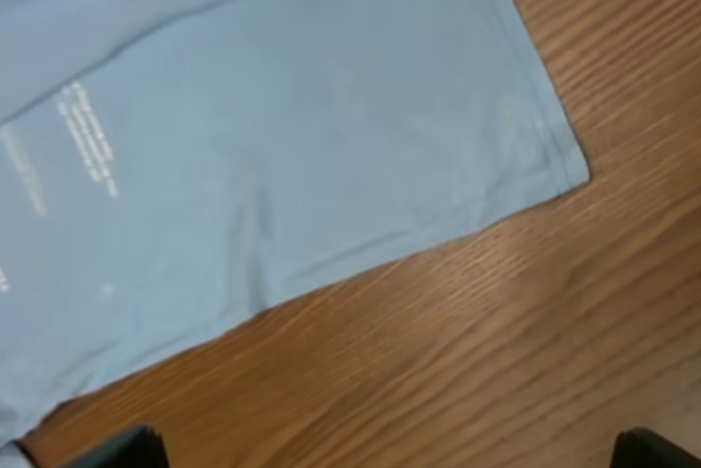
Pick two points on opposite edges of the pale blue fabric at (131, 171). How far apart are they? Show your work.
Physical size ≈ 18.6 cm
Endpoints: (80, 76), (220, 334)
Size in pixels = sqrt((220 - 80)^2 + (334 - 76)^2) = 294 px
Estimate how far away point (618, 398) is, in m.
0.27
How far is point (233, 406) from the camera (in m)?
0.35
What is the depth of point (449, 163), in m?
0.29
